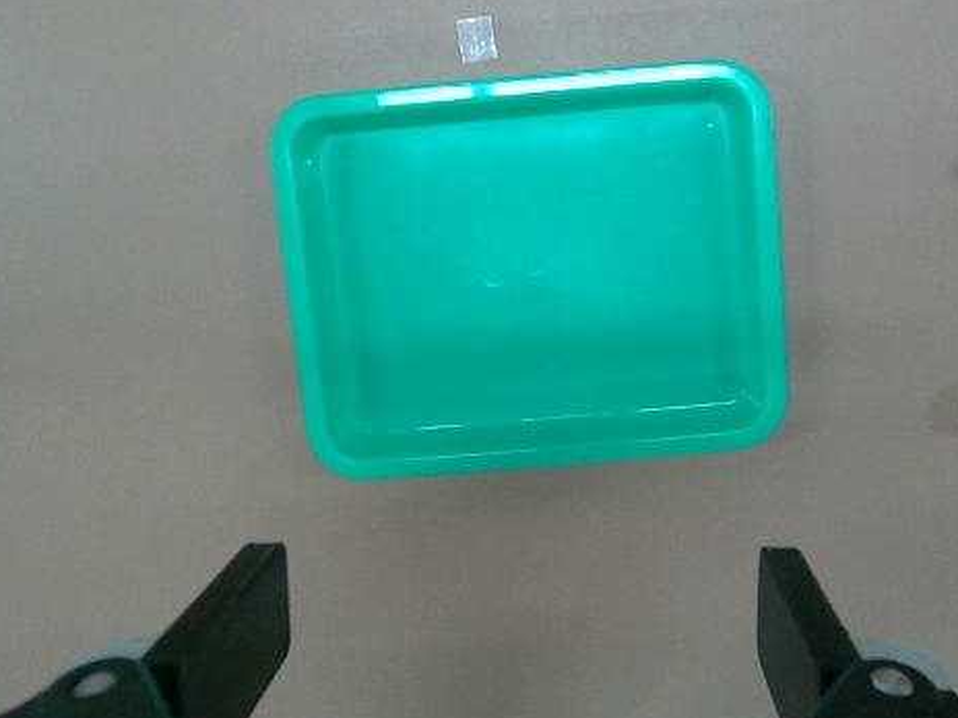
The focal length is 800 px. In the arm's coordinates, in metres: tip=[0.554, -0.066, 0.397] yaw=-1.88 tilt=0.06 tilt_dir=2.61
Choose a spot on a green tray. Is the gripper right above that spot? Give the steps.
Green tray: at (531, 277)
Spot straight below the gripper: (569, 268)
Error right in the picture ≈ -0.027 m
Error up in the picture ≈ -0.007 m
Picture right, in the arm's axes = (cos(yaw), sin(yaw)) = (cos(-1.88), sin(-1.88)) = (-0.304, -0.953)
Picture up, in the arm's axes = (-sin(yaw), cos(yaw)) = (0.953, -0.304)
Move = error right × picture right + error up × picture up = -0.027 × (-0.304, -0.953) + (-0.007) × (0.953, -0.304) = (0.002, 0.028) m
Target = tip + move = (0.554, -0.066) + (0.002, 0.028) = (0.556, -0.038) m
Length of the move = √(0.002² + 0.028²) = 0.028 m
Lined up (within 0.02 m)? 0.028 ≥ 0.02, so no
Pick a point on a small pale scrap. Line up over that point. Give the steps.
Small pale scrap: at (475, 36)
Spot straight below the gripper: (569, 268)
Error right in the picture ≈ -0.062 m
Error up in the picture ≈ 0.162 m
Picture right, in the arm's axes = (cos(yaw), sin(yaw)) = (cos(-1.88), sin(-1.88)) = (-0.304, -0.953)
Picture up, in the arm's axes = (-sin(yaw), cos(yaw)) = (0.953, -0.304)
Move = error right × picture right + error up × picture up = -0.062 × (-0.304, -0.953) + 0.162 × (0.953, -0.304) = (0.173, 0.010) m
Target = tip + move = (0.554, -0.066) + (0.173, 0.010) = (0.727, -0.056) m
Length of the move = √(0.173² + 0.010²) = 0.173 m
Already lined up (within 0.02 m)? 0.173 ≥ 0.02, so no
